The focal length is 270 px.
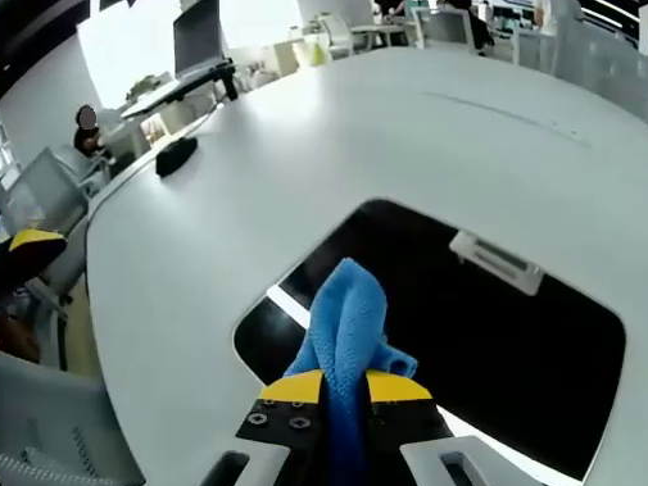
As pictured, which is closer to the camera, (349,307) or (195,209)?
(349,307)

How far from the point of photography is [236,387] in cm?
13.5

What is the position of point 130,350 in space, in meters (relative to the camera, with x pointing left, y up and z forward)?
(0.156, -0.084, 0.163)

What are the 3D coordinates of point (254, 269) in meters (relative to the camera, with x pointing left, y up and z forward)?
(0.051, -0.020, 0.194)

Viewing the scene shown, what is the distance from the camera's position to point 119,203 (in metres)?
0.359

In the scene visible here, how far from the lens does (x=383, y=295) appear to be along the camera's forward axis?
0.123m

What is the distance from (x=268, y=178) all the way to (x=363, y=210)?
0.121 m

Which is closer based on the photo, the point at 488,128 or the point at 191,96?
the point at 488,128

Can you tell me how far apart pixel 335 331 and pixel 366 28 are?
3914 millimetres

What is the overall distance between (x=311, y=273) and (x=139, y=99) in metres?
2.354

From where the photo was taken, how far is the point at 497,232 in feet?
0.557

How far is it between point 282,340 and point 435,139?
26.3cm

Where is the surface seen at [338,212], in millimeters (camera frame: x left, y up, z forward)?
(-11, 25, 218)

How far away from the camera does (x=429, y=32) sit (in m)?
1.453

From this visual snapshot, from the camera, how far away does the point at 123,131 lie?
4.686ft

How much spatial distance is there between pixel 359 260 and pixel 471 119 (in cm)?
28.2

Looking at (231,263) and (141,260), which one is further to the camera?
(141,260)

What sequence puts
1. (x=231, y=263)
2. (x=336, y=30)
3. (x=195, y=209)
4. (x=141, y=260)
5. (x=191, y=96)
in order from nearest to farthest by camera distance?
(x=231, y=263)
(x=141, y=260)
(x=195, y=209)
(x=191, y=96)
(x=336, y=30)

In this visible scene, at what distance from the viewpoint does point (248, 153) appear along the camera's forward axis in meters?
0.336

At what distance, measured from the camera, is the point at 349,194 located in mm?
231

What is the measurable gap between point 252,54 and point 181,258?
5.023 meters

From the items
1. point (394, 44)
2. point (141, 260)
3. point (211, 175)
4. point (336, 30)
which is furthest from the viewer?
point (394, 44)

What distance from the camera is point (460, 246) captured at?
164mm
